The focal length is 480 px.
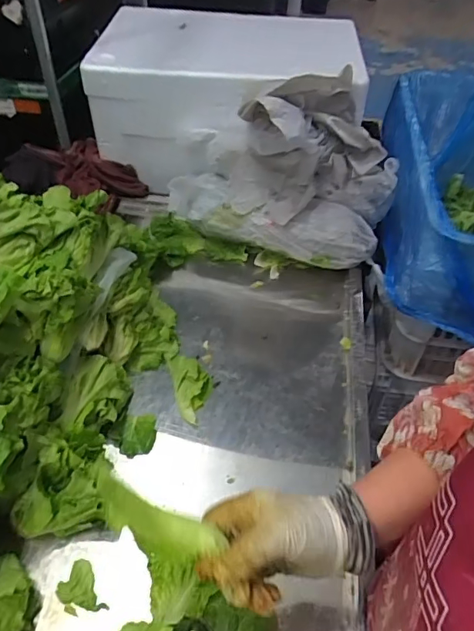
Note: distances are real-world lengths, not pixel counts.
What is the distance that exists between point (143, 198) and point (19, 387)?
1.694ft

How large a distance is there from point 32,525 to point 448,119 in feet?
3.441

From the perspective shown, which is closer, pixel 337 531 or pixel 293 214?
pixel 337 531

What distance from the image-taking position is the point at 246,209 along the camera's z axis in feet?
2.462

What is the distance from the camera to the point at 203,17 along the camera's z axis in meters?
0.905

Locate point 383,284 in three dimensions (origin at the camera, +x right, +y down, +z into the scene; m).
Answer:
(0.239, -0.050, 0.785)

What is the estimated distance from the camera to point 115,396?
57.8 centimetres

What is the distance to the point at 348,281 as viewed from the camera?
77.2cm

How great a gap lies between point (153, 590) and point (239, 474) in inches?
5.90

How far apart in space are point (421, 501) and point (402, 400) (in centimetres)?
58.6

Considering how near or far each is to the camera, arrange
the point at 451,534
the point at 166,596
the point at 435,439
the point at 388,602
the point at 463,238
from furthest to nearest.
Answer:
the point at 463,238, the point at 166,596, the point at 435,439, the point at 388,602, the point at 451,534

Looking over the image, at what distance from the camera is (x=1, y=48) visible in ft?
2.446

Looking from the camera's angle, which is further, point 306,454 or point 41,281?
point 306,454

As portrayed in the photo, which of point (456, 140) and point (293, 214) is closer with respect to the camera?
point (293, 214)

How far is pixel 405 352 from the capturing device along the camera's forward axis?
837 millimetres

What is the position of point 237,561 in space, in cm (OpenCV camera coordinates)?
(0.1, 16.7, 32.9)

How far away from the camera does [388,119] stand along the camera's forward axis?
1040 mm

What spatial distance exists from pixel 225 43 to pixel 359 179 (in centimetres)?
51.9

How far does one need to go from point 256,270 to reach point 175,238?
0.487 ft

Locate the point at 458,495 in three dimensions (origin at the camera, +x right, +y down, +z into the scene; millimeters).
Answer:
(126, 102, 273)

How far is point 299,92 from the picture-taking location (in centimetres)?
71.5

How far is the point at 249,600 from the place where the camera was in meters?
0.334

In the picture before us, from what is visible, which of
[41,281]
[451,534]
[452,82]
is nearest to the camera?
[451,534]
